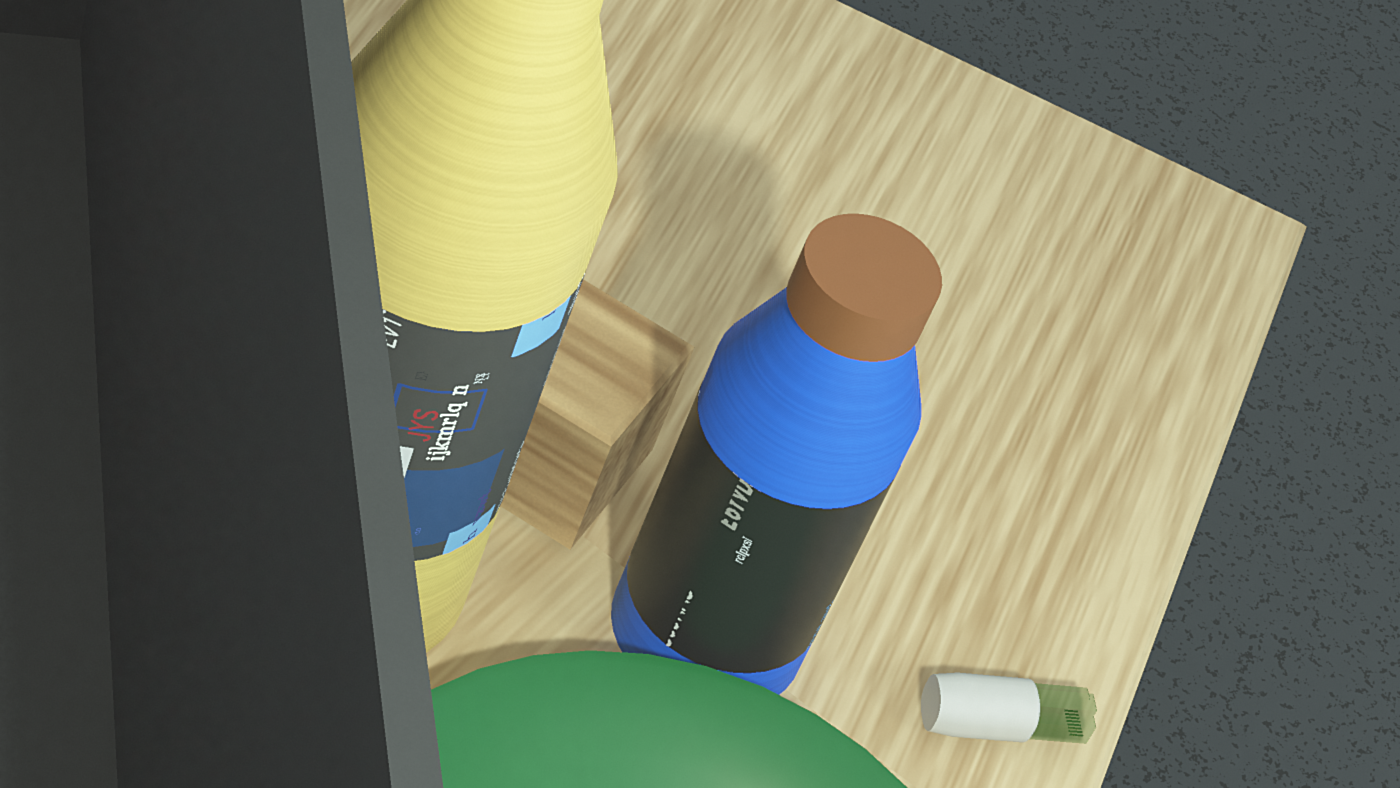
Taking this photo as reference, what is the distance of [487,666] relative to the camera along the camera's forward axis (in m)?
0.706

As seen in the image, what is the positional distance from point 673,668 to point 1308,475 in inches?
51.76

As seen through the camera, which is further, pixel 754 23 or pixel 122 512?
pixel 754 23

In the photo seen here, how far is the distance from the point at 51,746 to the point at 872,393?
0.189 metres

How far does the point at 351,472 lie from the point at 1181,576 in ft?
4.804

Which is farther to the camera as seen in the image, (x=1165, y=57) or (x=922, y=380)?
(x=1165, y=57)

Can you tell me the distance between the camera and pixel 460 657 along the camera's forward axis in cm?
72.9

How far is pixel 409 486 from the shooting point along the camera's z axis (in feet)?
2.201

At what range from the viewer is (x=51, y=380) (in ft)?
2.449

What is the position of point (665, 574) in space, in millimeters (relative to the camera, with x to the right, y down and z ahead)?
(-8, 40, 718)

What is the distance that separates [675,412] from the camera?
2.620 feet

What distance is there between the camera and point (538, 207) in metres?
0.619

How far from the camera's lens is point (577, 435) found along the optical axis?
733mm

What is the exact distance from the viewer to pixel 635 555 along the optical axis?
28.86 inches

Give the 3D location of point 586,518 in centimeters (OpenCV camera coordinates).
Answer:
(-2.7, 2.9, 75.3)

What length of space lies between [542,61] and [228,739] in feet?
0.463

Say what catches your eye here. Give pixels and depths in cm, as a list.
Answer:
- bottle [784, 459]: 67.6 cm
